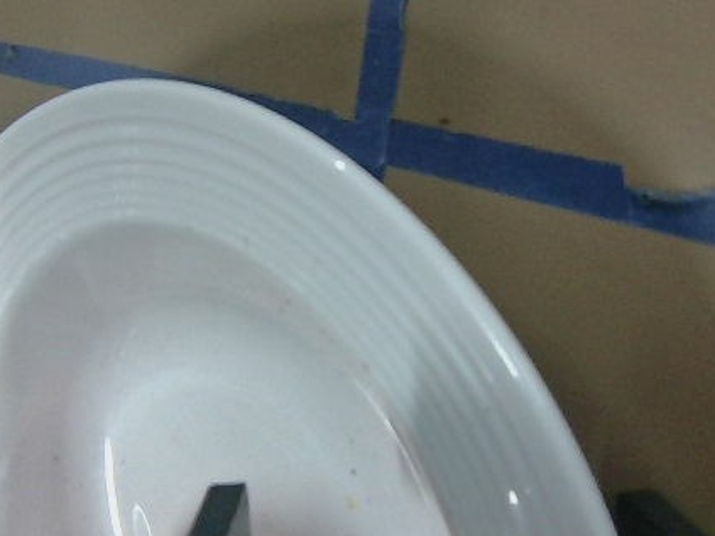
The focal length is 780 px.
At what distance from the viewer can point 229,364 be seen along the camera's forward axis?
187mm

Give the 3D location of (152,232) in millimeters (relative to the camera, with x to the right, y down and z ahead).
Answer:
(-44, -8, 169)

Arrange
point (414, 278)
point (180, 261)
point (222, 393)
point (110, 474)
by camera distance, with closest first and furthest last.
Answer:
1. point (414, 278)
2. point (180, 261)
3. point (222, 393)
4. point (110, 474)

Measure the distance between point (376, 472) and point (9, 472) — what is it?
119 mm

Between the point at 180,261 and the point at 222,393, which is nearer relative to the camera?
the point at 180,261

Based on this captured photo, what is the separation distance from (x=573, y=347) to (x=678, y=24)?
0.192ft

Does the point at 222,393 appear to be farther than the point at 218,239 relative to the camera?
Yes

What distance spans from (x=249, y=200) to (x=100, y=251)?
5.6 centimetres

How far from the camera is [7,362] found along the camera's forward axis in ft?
0.70

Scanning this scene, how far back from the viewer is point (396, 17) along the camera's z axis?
154 millimetres

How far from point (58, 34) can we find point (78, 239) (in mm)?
75

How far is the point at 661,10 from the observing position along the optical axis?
4.88 inches

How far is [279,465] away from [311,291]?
0.204 feet

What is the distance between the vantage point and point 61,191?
0.18 metres

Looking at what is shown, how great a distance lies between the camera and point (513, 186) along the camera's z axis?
0.474 feet

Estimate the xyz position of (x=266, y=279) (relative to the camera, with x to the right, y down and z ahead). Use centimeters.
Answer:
(-1.7, 0.2, 15.0)

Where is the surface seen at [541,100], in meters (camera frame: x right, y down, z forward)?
(0.033, -0.030, 0.139)

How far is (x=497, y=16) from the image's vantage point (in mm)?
141

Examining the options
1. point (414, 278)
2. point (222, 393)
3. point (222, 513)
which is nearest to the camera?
point (414, 278)

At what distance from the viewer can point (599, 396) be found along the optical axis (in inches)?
5.55

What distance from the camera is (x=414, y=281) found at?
121 mm

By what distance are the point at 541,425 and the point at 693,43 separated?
0.07 meters

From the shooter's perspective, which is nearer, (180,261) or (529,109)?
(529,109)
